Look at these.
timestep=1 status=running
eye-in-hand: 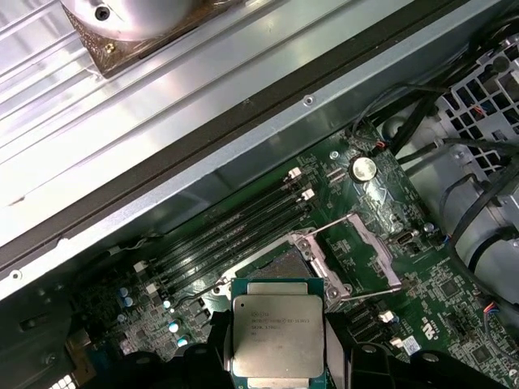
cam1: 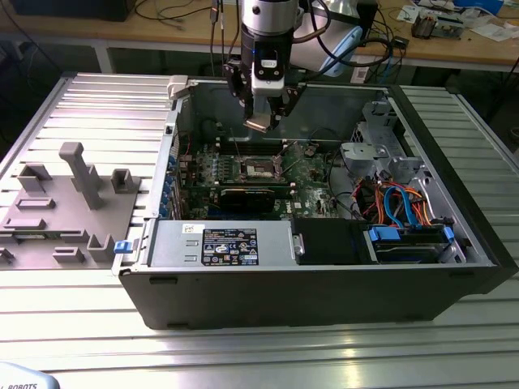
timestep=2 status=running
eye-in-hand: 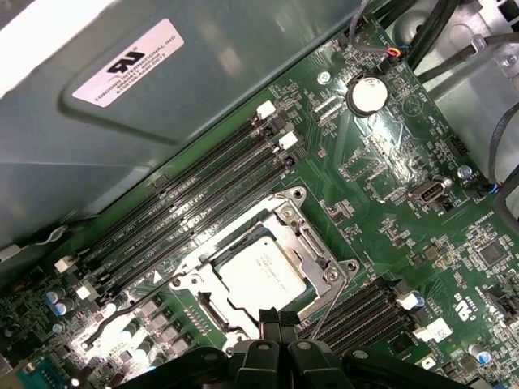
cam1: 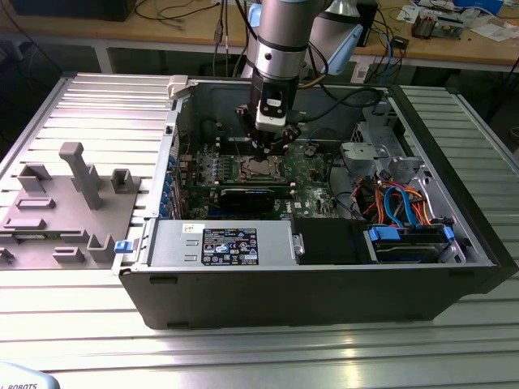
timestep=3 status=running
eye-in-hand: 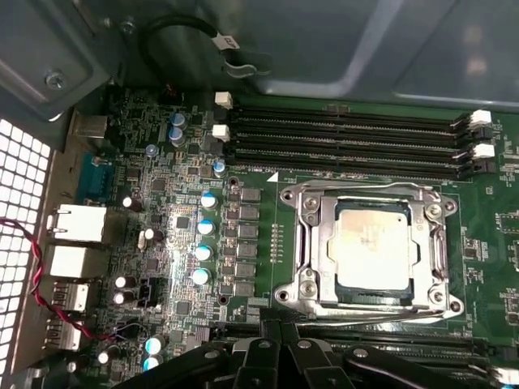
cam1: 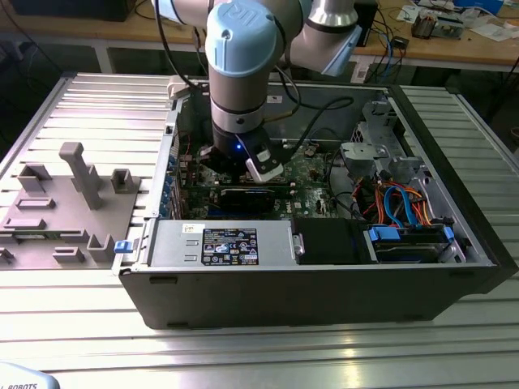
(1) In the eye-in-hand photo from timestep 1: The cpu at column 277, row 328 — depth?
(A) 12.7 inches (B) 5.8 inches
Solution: B
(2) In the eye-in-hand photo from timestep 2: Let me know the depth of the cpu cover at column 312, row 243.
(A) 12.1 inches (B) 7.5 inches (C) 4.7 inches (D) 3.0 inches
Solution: B
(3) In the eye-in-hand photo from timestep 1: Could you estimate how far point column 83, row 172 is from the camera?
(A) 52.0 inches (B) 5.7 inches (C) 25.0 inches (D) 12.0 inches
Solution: D
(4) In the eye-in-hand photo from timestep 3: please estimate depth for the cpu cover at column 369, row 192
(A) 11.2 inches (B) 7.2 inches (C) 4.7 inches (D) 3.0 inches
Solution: B
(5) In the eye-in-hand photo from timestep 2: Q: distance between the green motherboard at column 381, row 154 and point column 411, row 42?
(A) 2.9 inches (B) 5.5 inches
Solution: A
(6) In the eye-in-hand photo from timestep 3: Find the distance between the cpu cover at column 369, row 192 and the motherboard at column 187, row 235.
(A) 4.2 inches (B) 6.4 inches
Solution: A
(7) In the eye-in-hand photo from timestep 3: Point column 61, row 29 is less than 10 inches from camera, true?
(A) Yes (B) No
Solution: A
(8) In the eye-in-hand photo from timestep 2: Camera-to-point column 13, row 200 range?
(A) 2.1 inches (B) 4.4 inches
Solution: B
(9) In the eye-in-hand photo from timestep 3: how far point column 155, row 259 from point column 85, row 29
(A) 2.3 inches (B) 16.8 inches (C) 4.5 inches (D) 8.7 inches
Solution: C
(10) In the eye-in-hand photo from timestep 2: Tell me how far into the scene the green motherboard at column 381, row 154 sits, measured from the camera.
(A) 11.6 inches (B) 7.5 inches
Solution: B
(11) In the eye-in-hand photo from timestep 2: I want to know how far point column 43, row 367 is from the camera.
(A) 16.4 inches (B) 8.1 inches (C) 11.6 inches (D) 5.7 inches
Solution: B
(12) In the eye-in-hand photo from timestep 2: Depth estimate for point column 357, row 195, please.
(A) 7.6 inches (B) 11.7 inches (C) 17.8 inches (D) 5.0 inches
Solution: A
